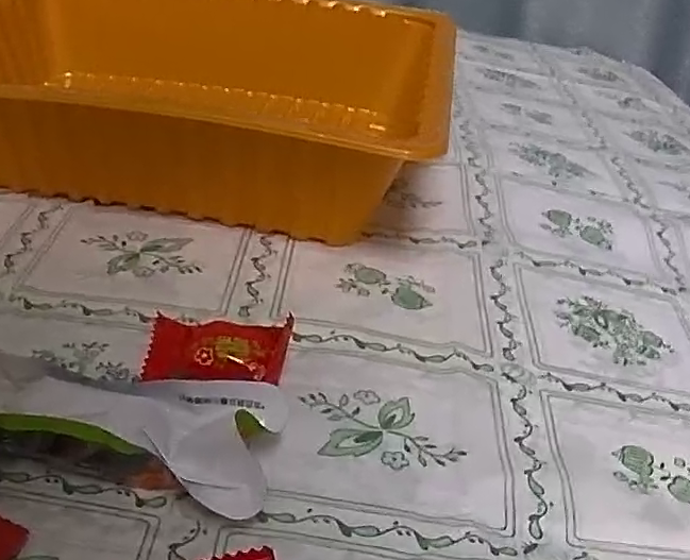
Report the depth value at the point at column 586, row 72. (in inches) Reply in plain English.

Close to 27.7 in.

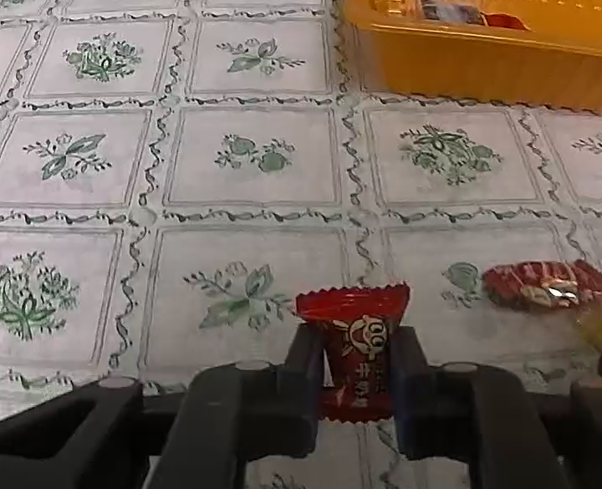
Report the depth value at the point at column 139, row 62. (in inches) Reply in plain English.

Close to 14.3 in.

